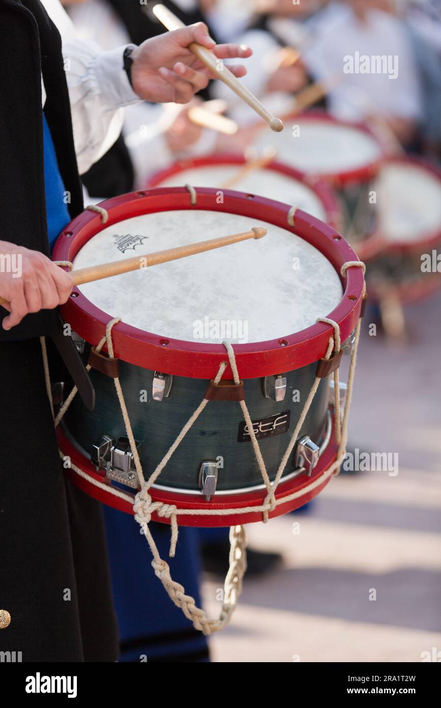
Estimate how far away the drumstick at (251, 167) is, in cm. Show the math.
Edge pixels: (220, 187), (274, 151)
Physical size ≈ 19.0 cm
Size in the image = √((274 - 220)² + (187 - 151)²) = 65 px
Focal length ≈ 1550 px
Distance from the camera = focal length × physical size / size in the image = 1550 × 19.0 / 65 = 453.1 cm
